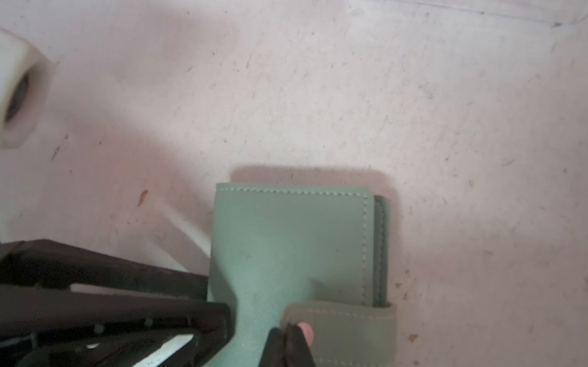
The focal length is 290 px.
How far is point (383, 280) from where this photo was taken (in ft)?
0.408

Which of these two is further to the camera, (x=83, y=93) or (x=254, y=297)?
(x=83, y=93)

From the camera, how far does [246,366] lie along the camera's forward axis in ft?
0.378

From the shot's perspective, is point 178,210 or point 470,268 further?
point 178,210

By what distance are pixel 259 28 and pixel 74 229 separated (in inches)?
5.84

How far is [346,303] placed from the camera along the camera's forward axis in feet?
0.356

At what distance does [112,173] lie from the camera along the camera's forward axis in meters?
0.157

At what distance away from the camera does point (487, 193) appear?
4.82 inches

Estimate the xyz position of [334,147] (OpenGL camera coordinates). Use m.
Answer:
(0.019, 0.016, -0.135)

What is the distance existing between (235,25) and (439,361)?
0.582 ft

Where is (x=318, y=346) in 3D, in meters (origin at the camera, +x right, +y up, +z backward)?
(0.009, -0.056, -0.105)

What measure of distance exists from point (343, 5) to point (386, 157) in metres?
0.075

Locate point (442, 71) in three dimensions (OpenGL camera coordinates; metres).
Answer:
(0.066, 0.047, -0.130)

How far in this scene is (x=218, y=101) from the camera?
0.489 feet

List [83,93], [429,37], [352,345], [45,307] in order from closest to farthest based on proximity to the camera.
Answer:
[45,307] < [352,345] < [429,37] < [83,93]

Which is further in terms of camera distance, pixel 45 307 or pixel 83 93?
pixel 83 93

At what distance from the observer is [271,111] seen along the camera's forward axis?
14.3 centimetres

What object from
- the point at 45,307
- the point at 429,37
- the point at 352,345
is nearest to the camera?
the point at 45,307

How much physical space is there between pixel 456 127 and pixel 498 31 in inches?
1.71

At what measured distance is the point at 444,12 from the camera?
13.2cm

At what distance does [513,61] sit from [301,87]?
0.302 ft

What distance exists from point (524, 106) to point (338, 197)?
87 millimetres

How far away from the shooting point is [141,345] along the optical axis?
0.126 m
